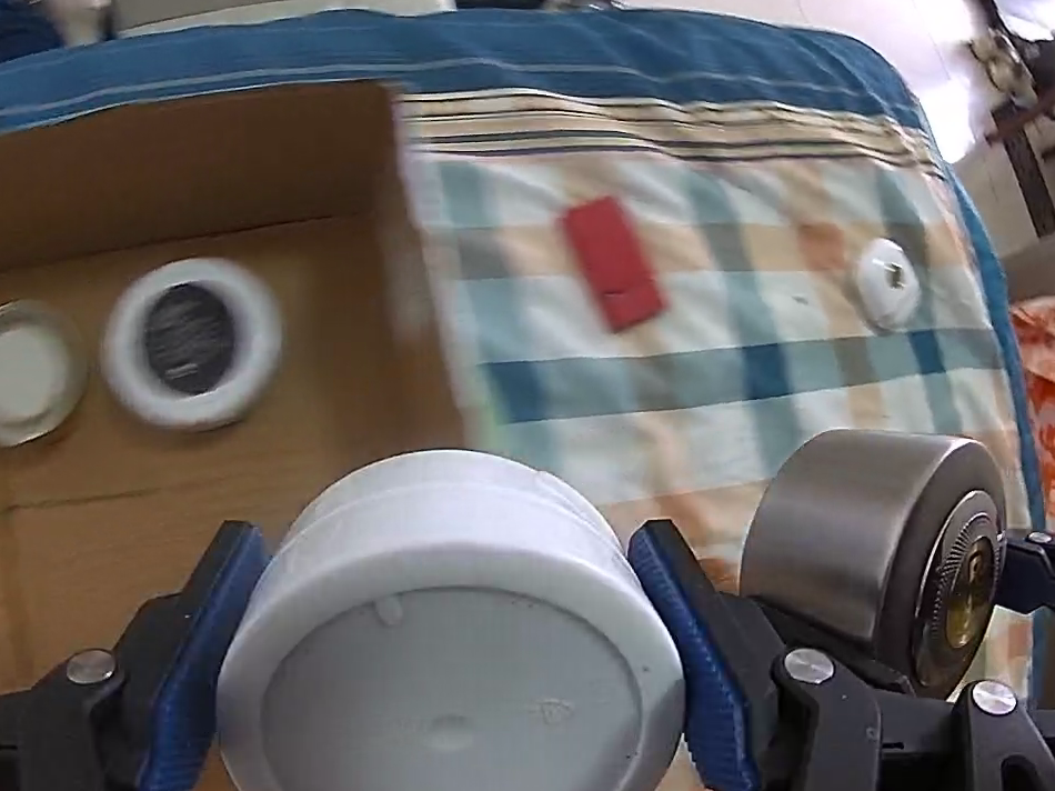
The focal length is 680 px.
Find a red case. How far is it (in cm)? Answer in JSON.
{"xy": [613, 263], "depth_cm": 34.5}
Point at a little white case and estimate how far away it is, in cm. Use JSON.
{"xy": [887, 286], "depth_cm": 35.8}
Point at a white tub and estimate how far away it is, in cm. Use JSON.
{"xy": [452, 674], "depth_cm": 8.0}
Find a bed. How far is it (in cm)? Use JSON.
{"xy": [719, 374], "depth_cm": 34.3}
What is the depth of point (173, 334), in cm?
27.5
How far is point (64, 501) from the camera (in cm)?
27.9
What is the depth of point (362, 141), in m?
0.269
